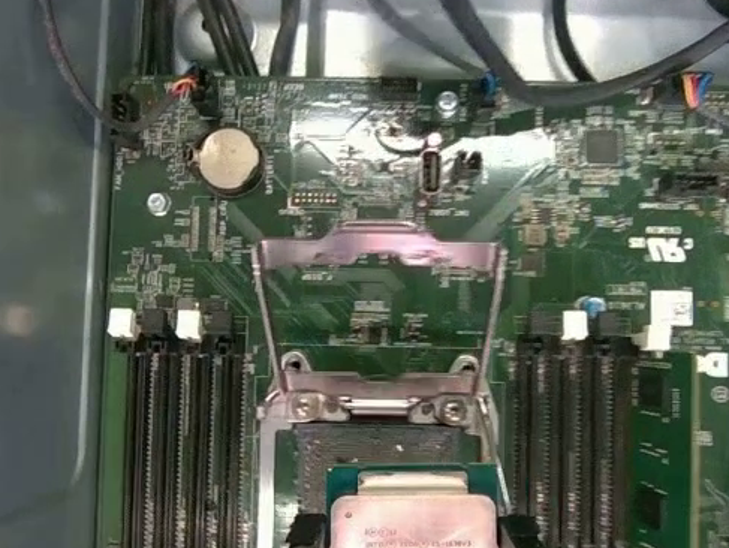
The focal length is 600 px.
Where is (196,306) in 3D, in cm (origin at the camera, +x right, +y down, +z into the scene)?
(-5.4, 1.1, 19.4)

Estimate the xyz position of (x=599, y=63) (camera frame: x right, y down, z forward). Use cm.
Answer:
(8.4, -7.5, 21.3)

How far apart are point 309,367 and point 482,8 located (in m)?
0.142

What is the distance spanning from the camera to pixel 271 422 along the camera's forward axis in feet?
0.615

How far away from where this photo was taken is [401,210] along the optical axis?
19.6 centimetres

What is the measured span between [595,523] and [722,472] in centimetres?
4.5

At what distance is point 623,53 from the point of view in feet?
0.700

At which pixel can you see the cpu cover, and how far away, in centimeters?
(376, 241), 19.3 centimeters

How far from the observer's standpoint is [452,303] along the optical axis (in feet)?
0.630

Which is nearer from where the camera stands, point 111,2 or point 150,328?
point 150,328

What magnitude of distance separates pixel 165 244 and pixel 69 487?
0.081 m

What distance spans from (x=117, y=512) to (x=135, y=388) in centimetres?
4.0

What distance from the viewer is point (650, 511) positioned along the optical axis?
0.542 ft

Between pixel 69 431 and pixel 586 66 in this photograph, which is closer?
pixel 69 431

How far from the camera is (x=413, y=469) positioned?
156 millimetres

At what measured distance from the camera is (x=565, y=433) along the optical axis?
0.184m

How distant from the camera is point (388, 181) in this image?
198mm
